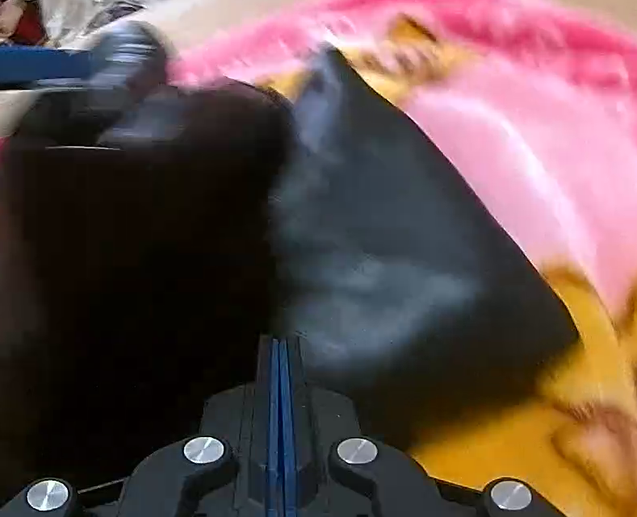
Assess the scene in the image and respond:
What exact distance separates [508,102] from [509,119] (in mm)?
23

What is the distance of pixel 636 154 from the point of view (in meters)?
0.24

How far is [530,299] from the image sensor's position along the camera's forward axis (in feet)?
0.52

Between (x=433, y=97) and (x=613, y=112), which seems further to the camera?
(x=433, y=97)

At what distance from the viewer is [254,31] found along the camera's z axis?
641 mm

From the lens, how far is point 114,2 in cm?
228.9

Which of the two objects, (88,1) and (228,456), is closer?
(228,456)

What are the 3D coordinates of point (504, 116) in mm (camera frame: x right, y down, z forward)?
(121, -89, 293)

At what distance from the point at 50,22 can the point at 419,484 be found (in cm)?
272.9

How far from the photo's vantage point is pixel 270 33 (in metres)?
0.61

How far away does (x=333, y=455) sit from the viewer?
0.08 meters

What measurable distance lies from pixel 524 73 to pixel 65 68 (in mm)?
304

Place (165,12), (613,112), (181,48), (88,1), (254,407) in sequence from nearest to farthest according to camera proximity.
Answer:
1. (254,407)
2. (613,112)
3. (181,48)
4. (165,12)
5. (88,1)

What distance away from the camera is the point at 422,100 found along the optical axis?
1.138 feet

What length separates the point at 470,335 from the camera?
14.9 cm

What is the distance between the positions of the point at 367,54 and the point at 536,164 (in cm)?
26.2

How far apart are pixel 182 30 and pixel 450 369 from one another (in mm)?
969

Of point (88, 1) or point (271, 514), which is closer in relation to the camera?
point (271, 514)

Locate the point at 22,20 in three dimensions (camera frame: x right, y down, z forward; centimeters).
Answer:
(-141.9, -114.4, 187.7)

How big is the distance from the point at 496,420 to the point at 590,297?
0.207 ft

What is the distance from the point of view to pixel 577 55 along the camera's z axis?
318 millimetres

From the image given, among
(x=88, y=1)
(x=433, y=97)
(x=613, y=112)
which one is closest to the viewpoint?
(x=613, y=112)

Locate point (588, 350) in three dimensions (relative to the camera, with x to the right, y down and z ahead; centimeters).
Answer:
(9.9, 3.4, 16.0)
